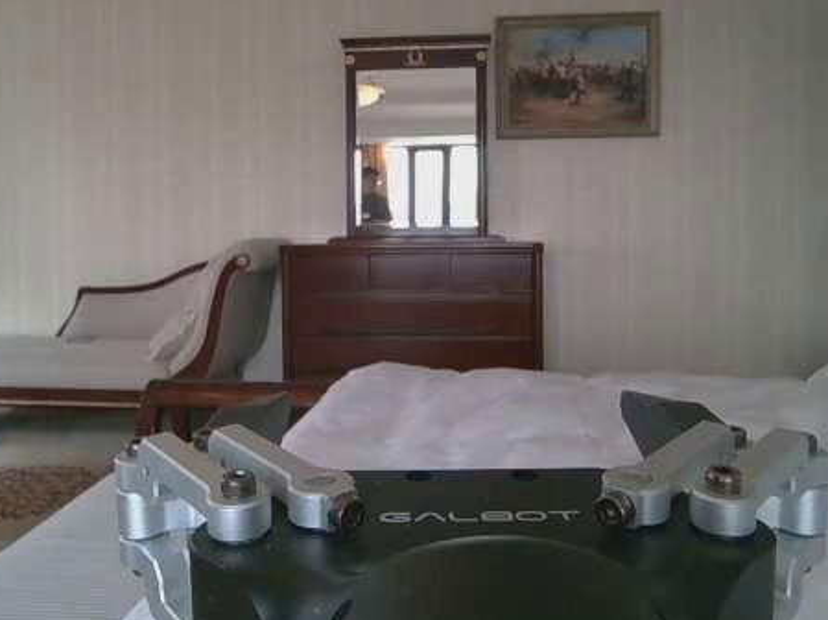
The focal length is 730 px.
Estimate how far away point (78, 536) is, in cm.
120.5
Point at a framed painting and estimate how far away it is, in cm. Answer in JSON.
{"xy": [576, 74], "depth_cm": 355.8}
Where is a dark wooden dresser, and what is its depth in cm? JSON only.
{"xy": [437, 303], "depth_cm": 316.7}
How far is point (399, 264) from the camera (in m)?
3.17
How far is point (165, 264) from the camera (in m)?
3.73
